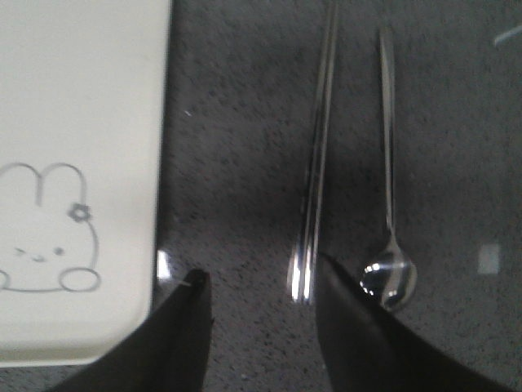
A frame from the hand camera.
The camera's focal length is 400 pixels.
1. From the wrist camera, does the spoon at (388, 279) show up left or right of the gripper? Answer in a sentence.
Measured against the claw, the spoon at (388, 279) lies right.
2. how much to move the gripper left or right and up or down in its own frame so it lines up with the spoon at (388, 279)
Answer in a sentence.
Aligning the claw with the spoon at (388, 279) in the gripper's own frame takes 77 millimetres to the right and 71 millimetres down.
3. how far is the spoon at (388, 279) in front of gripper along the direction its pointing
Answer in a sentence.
For the fingertips to be even with the spoon at (388, 279), the arm must advance 117 millimetres.
